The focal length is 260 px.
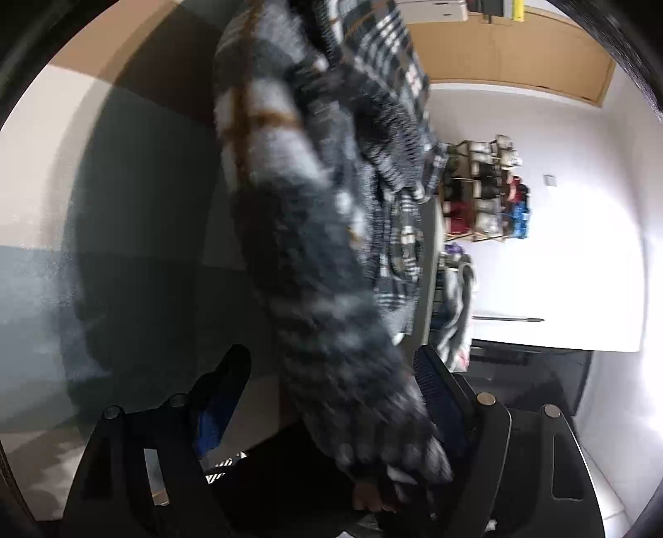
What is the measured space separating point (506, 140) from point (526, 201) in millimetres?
446

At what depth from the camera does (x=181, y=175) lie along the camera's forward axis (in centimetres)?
11.2

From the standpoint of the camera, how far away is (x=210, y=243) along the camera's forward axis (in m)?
0.137

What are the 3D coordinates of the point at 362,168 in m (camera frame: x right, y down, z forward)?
(0.028, -0.107, 0.220)

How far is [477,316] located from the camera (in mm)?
1563

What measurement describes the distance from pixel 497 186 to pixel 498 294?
731mm

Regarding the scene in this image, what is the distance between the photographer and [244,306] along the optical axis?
0.166 meters

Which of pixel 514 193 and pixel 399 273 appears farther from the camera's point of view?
pixel 514 193

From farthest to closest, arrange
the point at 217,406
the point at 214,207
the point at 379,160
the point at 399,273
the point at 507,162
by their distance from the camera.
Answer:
the point at 507,162 > the point at 399,273 > the point at 379,160 > the point at 214,207 > the point at 217,406

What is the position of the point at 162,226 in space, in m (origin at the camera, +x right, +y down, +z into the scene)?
(-0.087, -0.029, 0.108)

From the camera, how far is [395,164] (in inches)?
9.58

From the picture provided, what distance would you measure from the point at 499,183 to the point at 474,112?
2.970 ft

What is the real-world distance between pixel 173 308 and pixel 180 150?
0.087m

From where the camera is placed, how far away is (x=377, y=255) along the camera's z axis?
24.9 cm

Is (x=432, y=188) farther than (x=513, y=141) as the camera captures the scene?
No

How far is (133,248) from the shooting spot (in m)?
0.094

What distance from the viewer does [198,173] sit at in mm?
121
